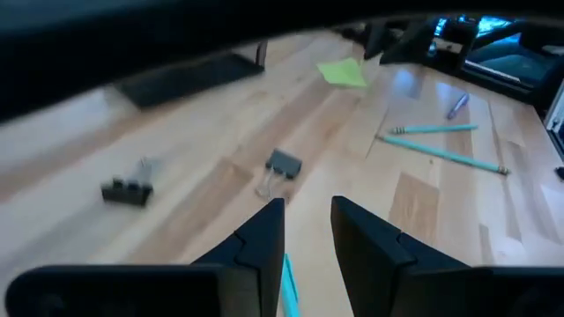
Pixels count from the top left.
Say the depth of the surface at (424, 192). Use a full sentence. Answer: The distance between the lens and the surface at (424, 192) is 31.7 cm.
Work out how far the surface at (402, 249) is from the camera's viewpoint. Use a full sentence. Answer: The depth of the surface at (402, 249) is 6.5 cm.
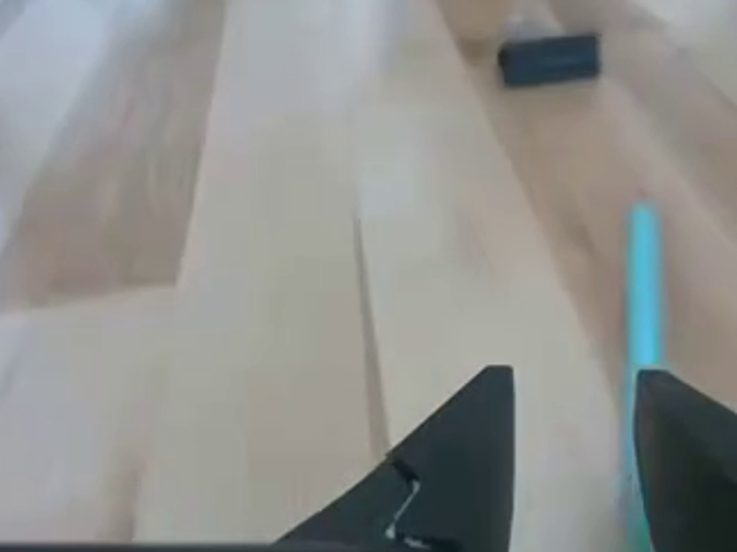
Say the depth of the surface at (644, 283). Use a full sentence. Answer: The distance between the lens and the surface at (644, 283) is 15.9 cm.
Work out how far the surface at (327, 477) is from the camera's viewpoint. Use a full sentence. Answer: The depth of the surface at (327, 477) is 13.6 cm.
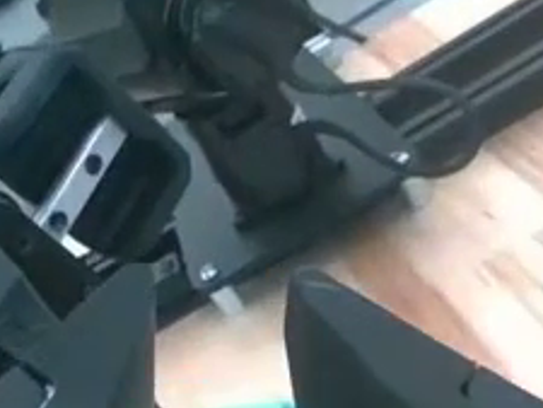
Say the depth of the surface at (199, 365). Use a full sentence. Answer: The distance between the lens and the surface at (199, 365) is 37.9 cm.
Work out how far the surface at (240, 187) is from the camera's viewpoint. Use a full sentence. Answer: The depth of the surface at (240, 187) is 40.0 cm.
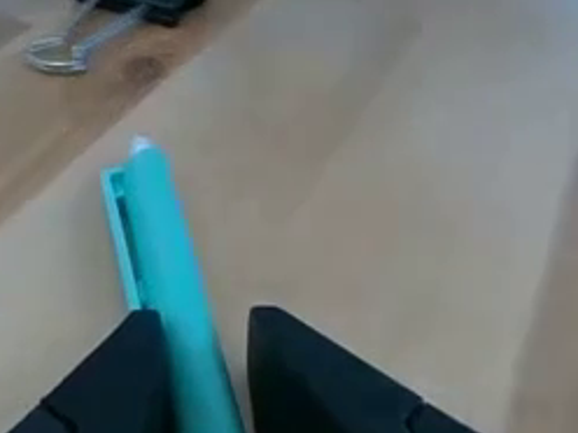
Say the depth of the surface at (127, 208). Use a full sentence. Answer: The distance between the lens and the surface at (127, 208) is 11.2 cm.
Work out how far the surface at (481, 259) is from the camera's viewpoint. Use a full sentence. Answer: The depth of the surface at (481, 259) is 11.5 cm.
